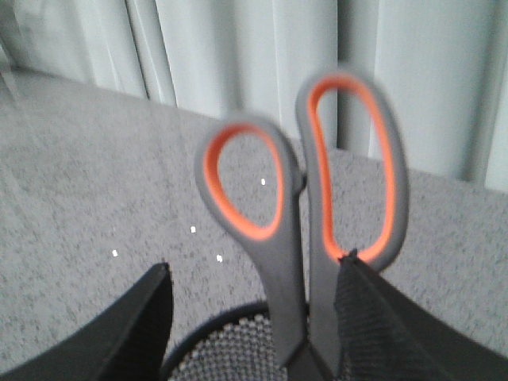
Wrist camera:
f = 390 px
[request] The scissors left of the gripper?
A. No B. Yes
[reply] A. No
[request] Along the tool's pointing axis, how far past the tip is the scissors? Measure in millimeters.
[reply] 11 millimeters
